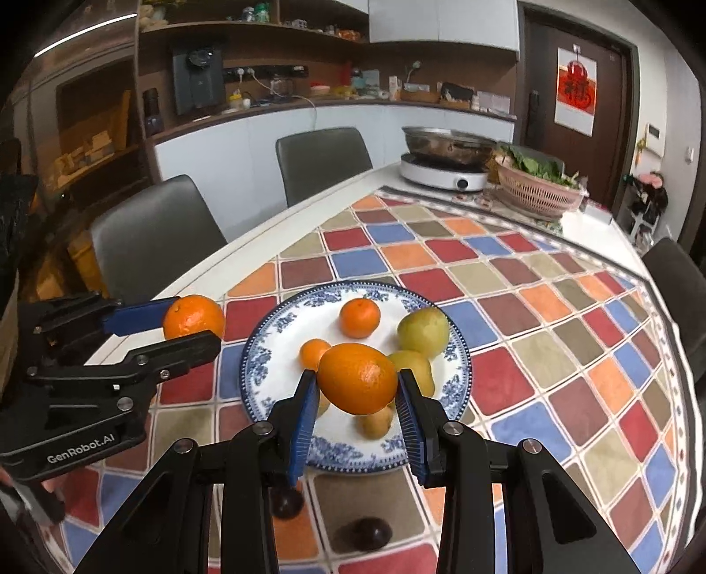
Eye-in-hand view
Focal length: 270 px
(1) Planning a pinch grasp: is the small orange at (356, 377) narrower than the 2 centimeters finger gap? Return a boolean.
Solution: False
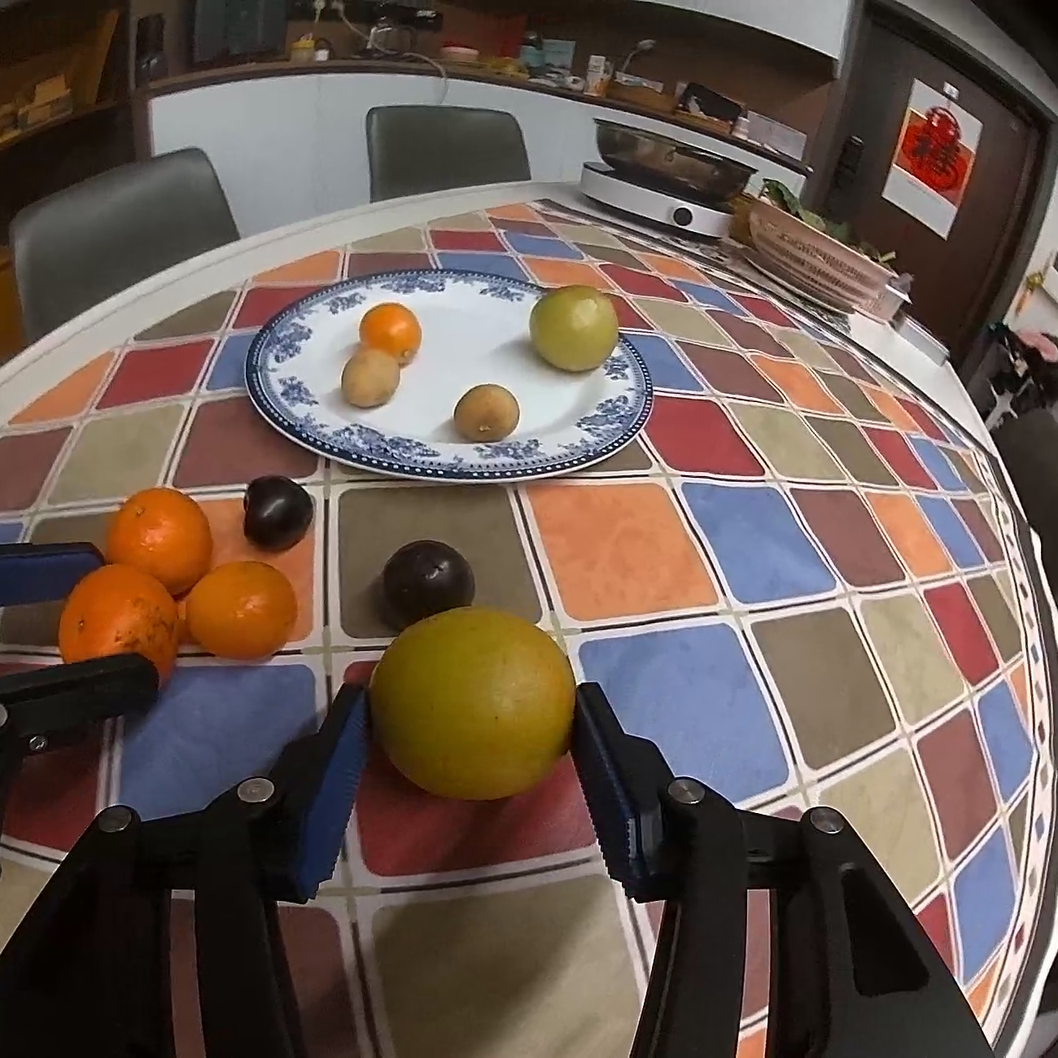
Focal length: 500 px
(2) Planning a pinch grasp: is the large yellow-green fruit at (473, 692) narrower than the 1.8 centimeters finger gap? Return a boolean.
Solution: False
